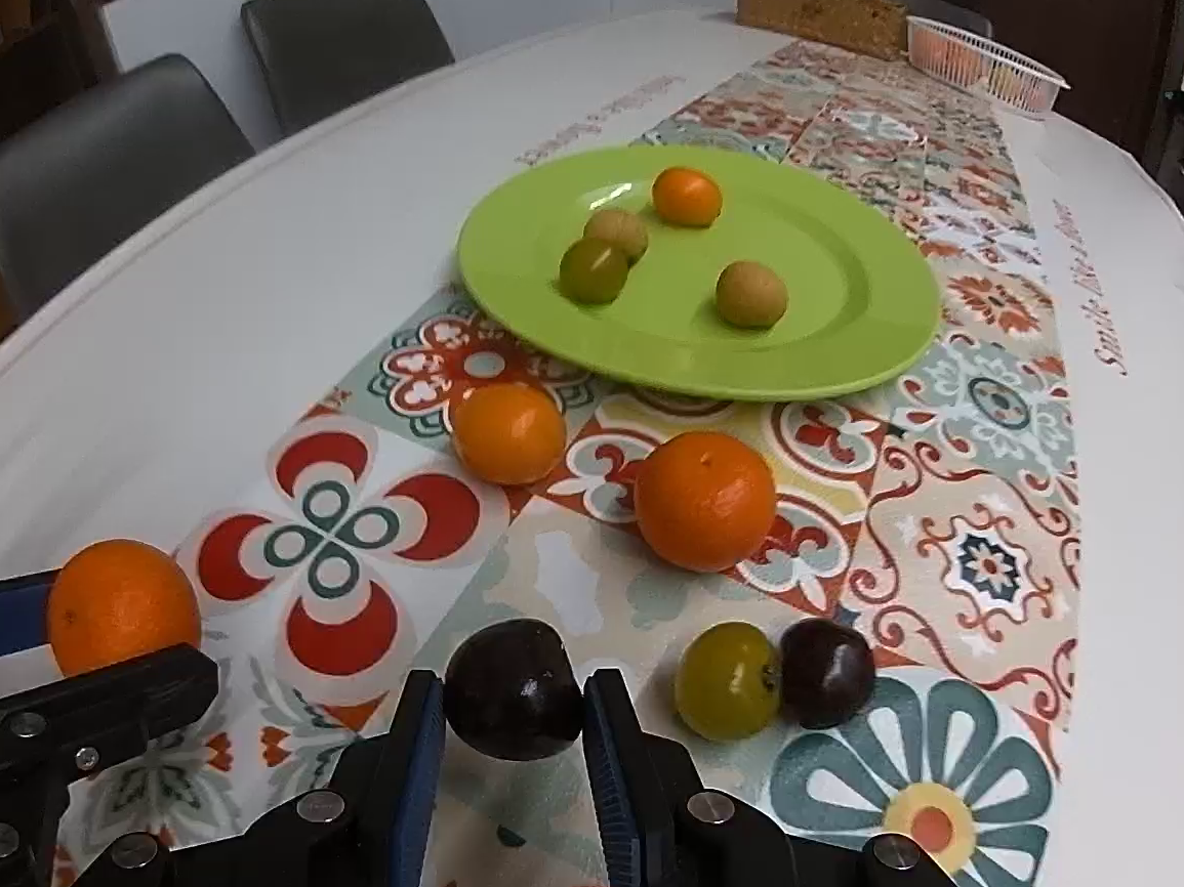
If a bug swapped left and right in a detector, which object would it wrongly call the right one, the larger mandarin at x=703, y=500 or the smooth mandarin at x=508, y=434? The smooth mandarin
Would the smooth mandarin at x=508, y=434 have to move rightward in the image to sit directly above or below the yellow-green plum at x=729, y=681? Yes
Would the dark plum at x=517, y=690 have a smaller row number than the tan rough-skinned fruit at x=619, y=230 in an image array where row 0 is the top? No
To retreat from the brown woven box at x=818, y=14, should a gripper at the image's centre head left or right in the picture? Left
